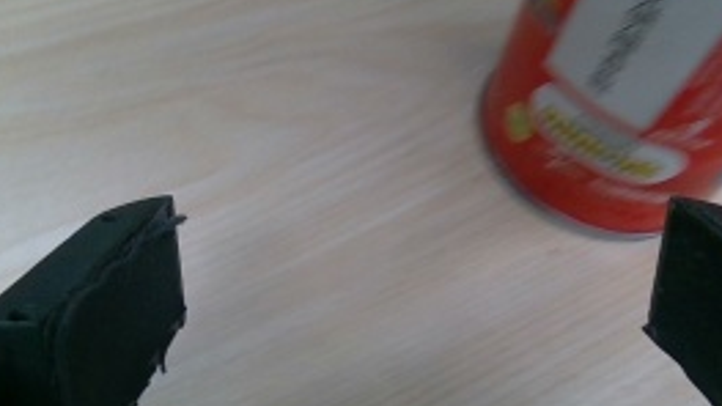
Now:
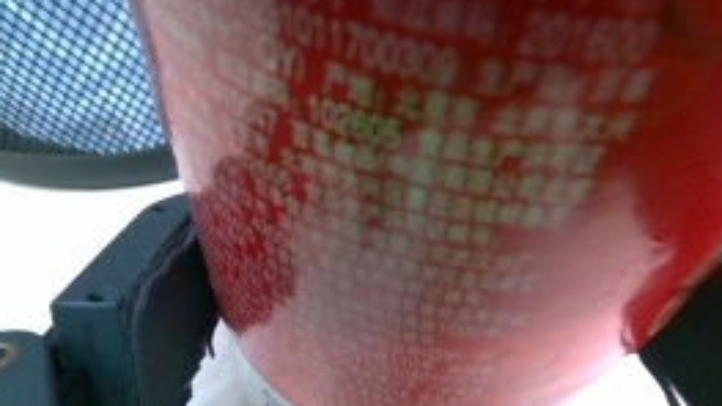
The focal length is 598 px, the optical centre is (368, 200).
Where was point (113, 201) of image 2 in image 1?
out of view
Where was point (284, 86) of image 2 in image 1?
out of view
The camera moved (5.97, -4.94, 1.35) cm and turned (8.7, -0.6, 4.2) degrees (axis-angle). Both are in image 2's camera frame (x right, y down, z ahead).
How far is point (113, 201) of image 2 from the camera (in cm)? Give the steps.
In image 1: out of view, so can't triangulate
Estimated depth: about 19.6 cm
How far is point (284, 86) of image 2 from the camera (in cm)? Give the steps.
In image 1: out of view, so can't triangulate
Estimated depth: about 4.3 cm
